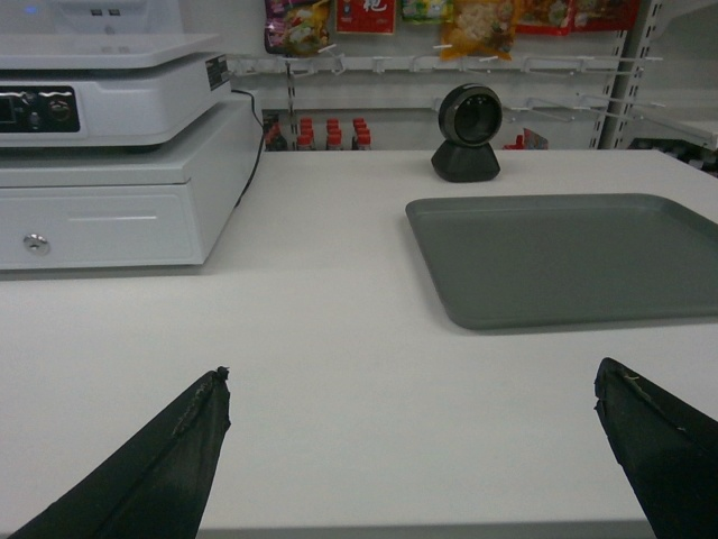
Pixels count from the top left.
Operator: Check whether the white cash register near (111, 158) sits less than 10 inches away from the jaw tips.
Robot: nope
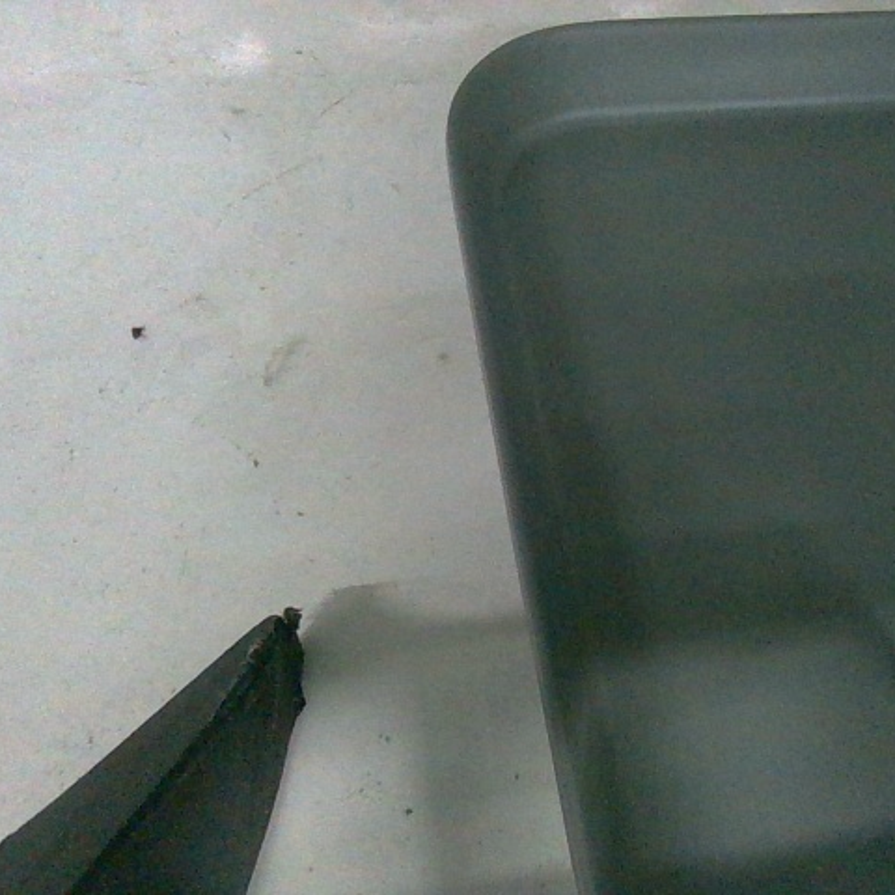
Operator: Check whether the tray near (798, 334) sits less than 5 inches away from the jaw tips.
Robot: yep
